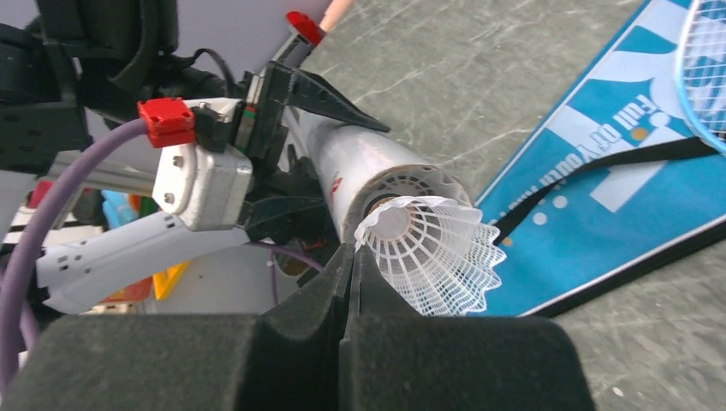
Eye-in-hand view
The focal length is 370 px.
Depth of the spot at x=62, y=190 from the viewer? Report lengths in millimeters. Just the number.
145

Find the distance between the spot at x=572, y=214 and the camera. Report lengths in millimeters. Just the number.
345

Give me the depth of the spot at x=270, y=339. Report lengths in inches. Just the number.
1.5

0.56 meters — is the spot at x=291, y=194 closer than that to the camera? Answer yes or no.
Yes

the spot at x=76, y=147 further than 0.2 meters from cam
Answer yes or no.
Yes

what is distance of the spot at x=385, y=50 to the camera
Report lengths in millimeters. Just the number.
520

